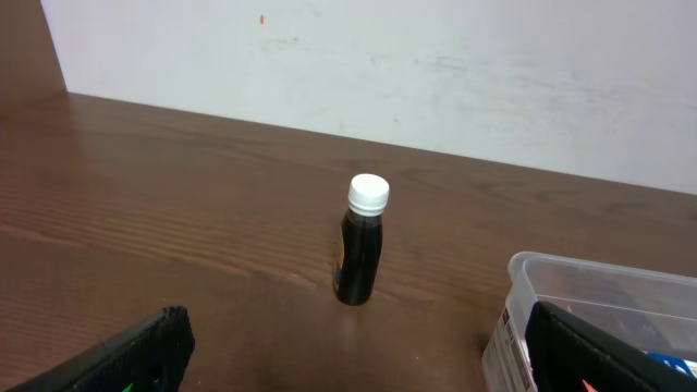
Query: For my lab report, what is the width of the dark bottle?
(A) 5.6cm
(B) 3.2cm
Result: (B)
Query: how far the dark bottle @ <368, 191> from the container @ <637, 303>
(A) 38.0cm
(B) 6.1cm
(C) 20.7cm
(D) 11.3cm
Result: (C)
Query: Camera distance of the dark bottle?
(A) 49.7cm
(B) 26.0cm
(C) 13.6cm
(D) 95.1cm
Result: (B)
